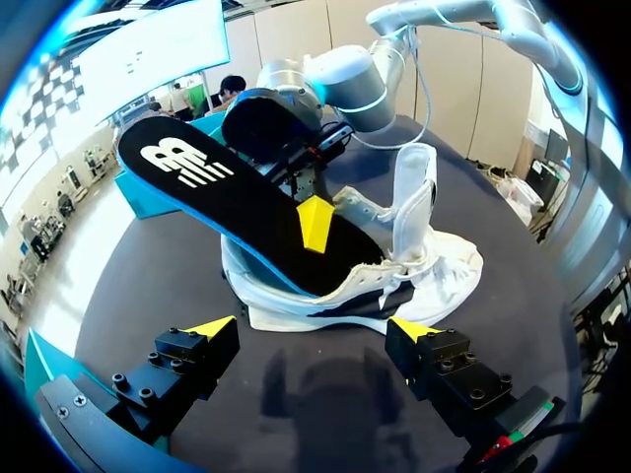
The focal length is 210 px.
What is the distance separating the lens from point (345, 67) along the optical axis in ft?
0.687

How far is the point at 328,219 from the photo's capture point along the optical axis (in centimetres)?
16.2

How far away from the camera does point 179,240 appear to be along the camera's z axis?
1.103 feet

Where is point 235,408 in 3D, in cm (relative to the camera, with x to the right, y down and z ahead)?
(-8.1, 17.4, 15.3)

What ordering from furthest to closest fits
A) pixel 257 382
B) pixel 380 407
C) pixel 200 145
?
pixel 257 382 > pixel 380 407 > pixel 200 145

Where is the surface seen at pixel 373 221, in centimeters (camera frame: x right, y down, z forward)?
(5.4, -1.8, 18.2)

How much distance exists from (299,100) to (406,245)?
0.217 m

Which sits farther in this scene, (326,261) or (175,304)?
(175,304)

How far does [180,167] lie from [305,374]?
0.680ft

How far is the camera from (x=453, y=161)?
0.460 metres

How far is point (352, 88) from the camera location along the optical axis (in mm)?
232

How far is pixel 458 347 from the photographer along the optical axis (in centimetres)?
6.1

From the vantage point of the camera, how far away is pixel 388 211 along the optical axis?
177mm

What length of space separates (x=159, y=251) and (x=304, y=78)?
0.391 m

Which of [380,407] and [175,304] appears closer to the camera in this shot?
[380,407]

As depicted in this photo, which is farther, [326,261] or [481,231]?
[481,231]

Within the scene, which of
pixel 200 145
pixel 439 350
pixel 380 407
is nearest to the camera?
pixel 439 350

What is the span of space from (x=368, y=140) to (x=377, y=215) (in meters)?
0.490

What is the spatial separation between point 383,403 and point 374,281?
0.129 meters

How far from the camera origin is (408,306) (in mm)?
172

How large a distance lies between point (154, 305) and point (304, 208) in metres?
0.283

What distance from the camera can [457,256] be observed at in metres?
0.164

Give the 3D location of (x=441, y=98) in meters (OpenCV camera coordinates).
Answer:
(1.308, -1.469, 1.451)
